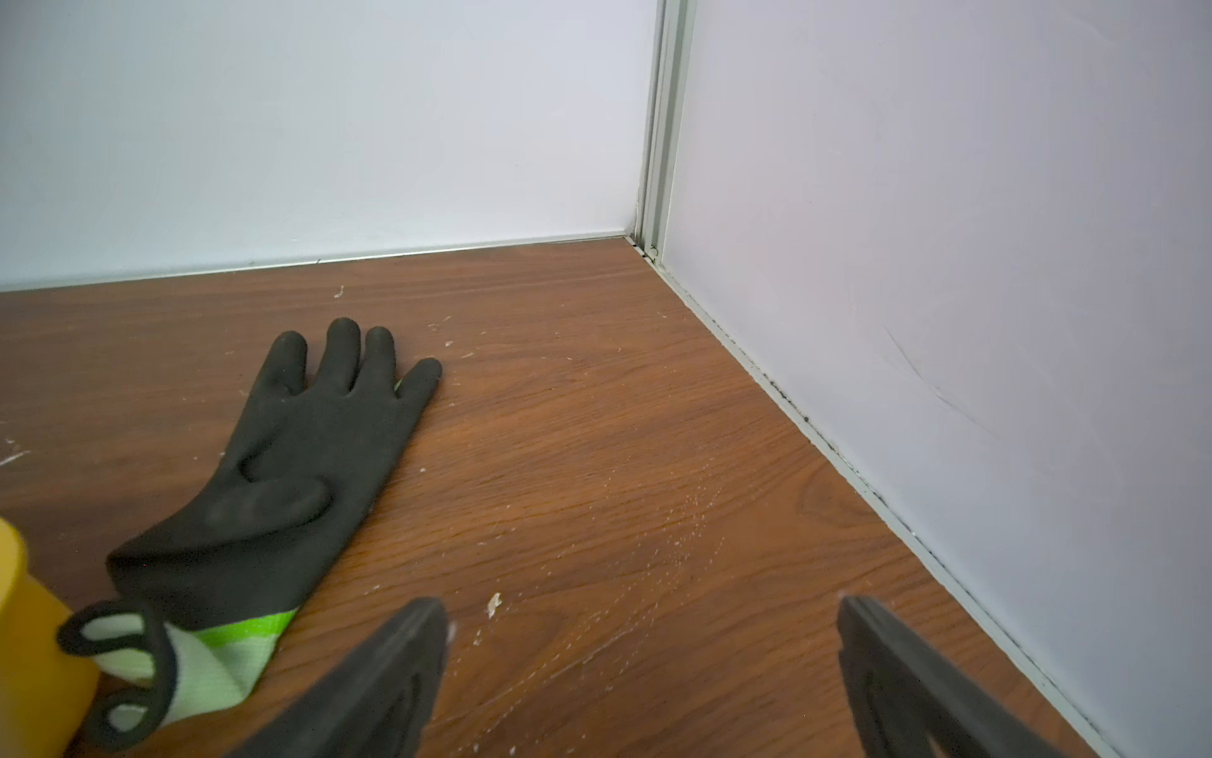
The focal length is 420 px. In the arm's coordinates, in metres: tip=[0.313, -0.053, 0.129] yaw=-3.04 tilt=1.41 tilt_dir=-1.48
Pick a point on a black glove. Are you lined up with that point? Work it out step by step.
Black glove: at (307, 458)
Going straight down, the gripper lands: below the picture
Gap right in the picture ≈ -0.182 m
Gap up in the picture ≈ 0.122 m
Picture right, in the arm's axes = (cos(yaw), sin(yaw)) = (cos(-3.04), sin(-3.04)) = (-0.995, -0.101)
Picture up, in the arm's axes = (-sin(yaw), cos(yaw)) = (0.101, -0.995)
Move = gap right × picture right + gap up × picture up = -0.182 × (-0.995, -0.101) + 0.122 × (0.101, -0.995) = (0.193, -0.103) m
New position = tip + move = (0.313, -0.053) + (0.193, -0.103) = (0.506, -0.156) m
Length of the move = √(0.193² + (-0.103)²) = 0.219 m
Lined up (within 0.02 m)? 0.219 ≥ 0.02, so no
